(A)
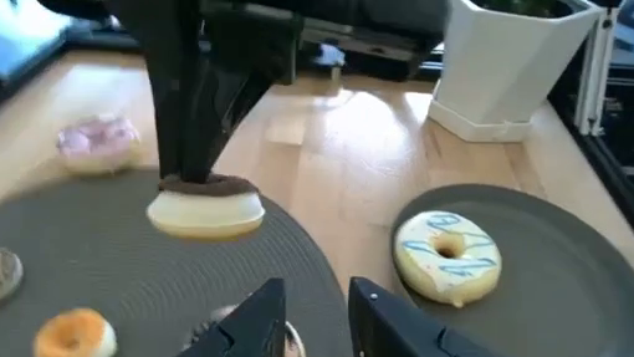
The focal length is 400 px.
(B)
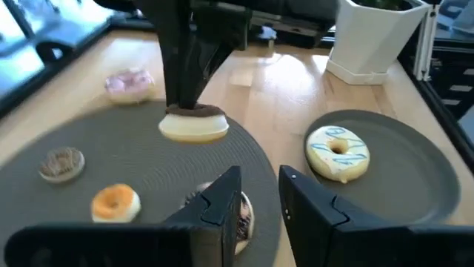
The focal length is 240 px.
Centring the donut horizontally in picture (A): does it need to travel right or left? left
